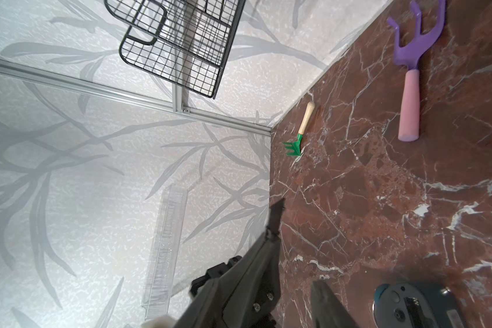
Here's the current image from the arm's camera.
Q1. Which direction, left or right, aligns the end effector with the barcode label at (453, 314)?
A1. Right

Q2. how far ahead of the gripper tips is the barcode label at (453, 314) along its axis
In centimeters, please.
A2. Roughly 7.5 cm

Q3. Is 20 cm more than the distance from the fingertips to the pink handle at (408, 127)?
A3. No

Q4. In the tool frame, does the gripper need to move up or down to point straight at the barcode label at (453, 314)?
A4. Down

